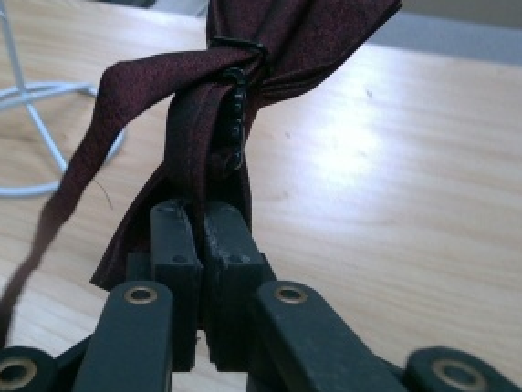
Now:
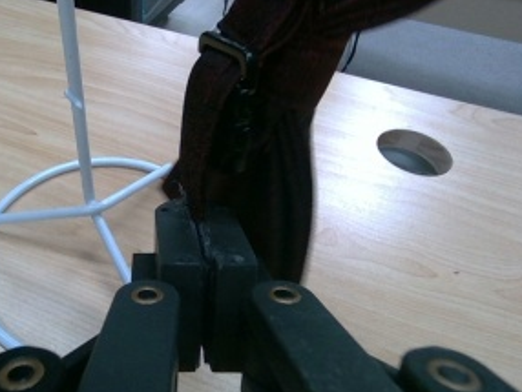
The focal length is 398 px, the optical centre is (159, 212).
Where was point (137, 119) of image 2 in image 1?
[71, 60]
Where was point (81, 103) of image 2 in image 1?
[3, 13]
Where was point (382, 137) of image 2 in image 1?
hidden
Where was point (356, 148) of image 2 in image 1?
hidden
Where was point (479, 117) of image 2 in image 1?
hidden
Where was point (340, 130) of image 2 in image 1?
hidden
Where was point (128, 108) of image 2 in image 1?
[65, 54]
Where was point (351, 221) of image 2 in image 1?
hidden
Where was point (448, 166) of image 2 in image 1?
hidden
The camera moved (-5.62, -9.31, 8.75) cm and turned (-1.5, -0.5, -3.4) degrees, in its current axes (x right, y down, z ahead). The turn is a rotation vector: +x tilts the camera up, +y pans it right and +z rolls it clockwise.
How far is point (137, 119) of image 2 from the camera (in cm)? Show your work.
In image 1: (71, 60)
Lens distortion: small
Corrected for the turn = (71, 60) rotated by (1.5, 0.5, 3.4) degrees = (83, 43)
Parallax in y = 43 - 119 = -76 px
Pixels from centre = 43 - 212 = -169 px
Depth = (focal length * move down - pixels from centre * move ahead) / parallax = (398 * (-9.31) - (-169) * 8.75) / (-76) = (-3705.38 - (-1478.75)) / (-76) = -2226.63 / (-76) = 29.3 cm
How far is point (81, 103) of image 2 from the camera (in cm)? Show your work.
In image 1: (3, 13)
Lens distortion: small
Corrected for the turn = (3, 13) rotated by (1.5, 0.5, 3.4) degrees = (17, -8)
Parallax in y = -8 - 103 = -111 px
Pixels from centre = -8 - 212 = -220 px
Depth = (focal length * move down - pixels from centre * move ahead) / parallax = (398 * (-9.31) - (-220) * 8.75) / (-111) = (-3705.38 - (-1925)) / (-111) = -1780.38 / (-111) = 16.0 cm
